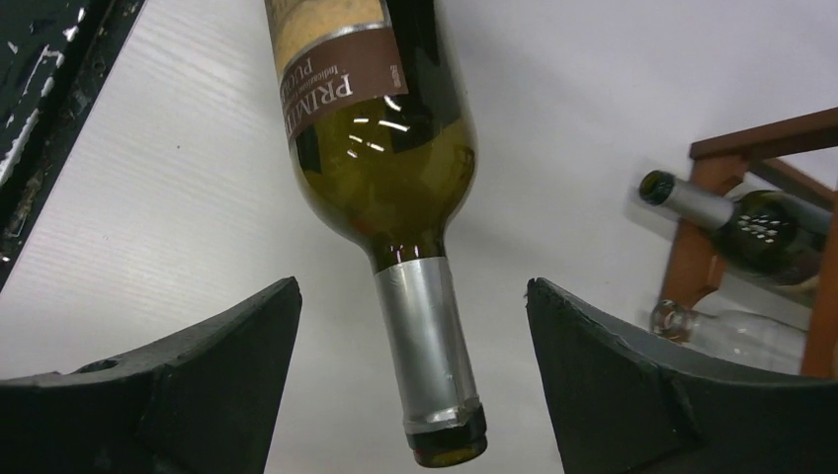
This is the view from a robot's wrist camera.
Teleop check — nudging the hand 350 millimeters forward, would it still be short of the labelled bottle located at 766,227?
no

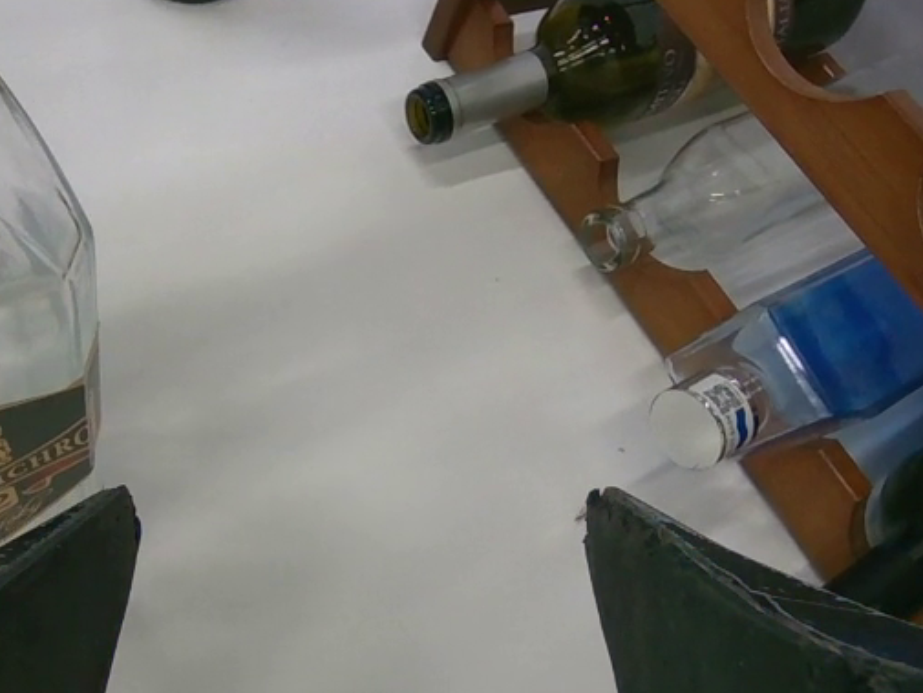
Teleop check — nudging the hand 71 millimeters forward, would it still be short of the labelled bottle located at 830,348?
yes

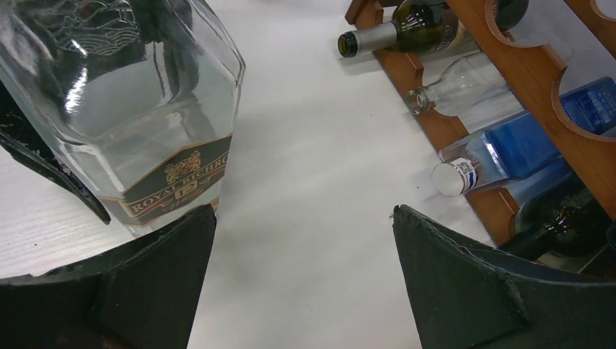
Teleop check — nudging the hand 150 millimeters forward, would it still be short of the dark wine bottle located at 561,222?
no

